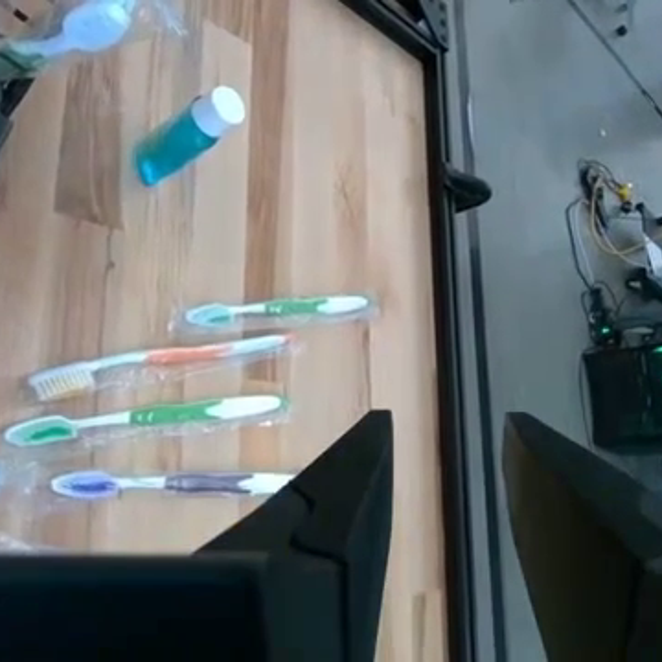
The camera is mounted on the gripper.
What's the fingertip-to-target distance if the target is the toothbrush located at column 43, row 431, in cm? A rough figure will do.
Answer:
About 28 cm.
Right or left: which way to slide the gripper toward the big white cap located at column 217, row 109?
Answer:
Left.
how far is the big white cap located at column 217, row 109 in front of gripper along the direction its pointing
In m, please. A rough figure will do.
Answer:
About 0.26 m.
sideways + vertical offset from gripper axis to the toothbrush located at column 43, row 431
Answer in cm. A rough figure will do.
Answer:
Left: 19 cm, then down: 10 cm.
